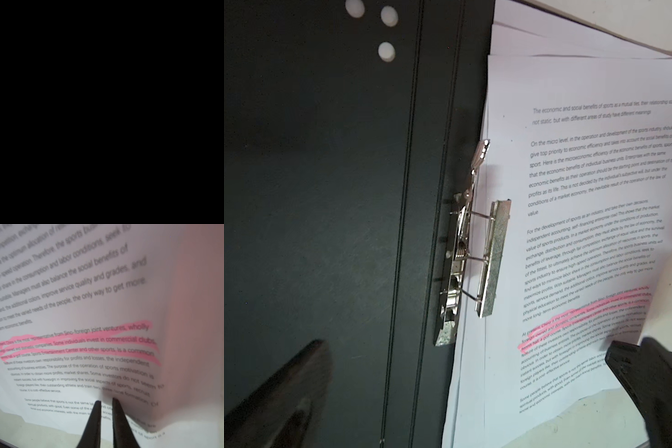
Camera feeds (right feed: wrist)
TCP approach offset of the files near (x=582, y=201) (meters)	0.140
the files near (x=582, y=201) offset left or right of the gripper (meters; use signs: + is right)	0.082
